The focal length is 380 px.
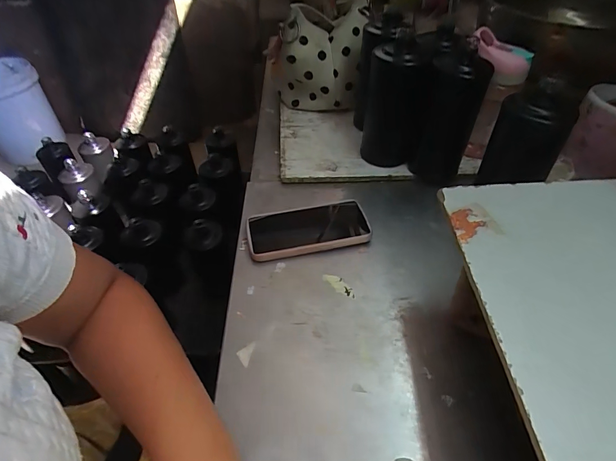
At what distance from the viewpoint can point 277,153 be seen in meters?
0.645

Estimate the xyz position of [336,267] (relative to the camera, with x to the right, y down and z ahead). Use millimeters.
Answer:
(37, 48, 483)

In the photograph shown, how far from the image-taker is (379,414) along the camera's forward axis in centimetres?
35.9

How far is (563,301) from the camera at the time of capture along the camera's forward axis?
322mm

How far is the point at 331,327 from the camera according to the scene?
0.427 metres

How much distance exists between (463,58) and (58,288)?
20.32 inches

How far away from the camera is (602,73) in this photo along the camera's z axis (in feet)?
1.774

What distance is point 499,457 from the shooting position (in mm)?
331

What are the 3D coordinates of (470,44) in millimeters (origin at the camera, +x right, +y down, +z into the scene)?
(205, -235, 481)

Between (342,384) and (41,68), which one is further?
(41,68)

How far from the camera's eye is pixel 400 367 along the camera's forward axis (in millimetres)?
393

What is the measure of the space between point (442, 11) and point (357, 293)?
81.8 centimetres

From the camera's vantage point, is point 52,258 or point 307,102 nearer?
point 52,258

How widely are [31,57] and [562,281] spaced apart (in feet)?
6.200

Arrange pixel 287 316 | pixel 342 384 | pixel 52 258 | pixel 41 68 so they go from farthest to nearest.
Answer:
pixel 41 68 > pixel 287 316 > pixel 342 384 > pixel 52 258

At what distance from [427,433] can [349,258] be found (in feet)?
0.714

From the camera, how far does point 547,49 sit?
0.579m

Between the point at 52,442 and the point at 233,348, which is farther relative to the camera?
the point at 233,348

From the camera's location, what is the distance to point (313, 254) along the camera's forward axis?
49.8cm

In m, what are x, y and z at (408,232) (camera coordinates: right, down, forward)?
(0.139, 0.003, 0.524)

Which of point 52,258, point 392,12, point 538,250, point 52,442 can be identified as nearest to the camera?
point 52,442

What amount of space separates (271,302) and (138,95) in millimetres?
1415

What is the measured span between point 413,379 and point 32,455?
1.029 ft
